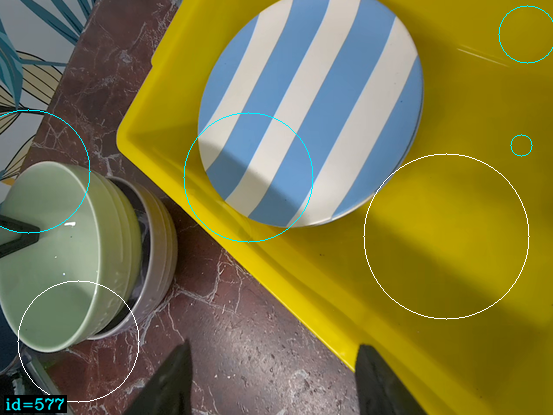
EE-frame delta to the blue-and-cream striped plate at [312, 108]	4cm right / 3cm up / 20cm forward
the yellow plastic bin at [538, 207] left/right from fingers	20cm right
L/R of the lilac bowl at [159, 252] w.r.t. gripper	left
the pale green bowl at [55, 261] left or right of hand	left
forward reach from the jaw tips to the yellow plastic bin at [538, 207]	12cm
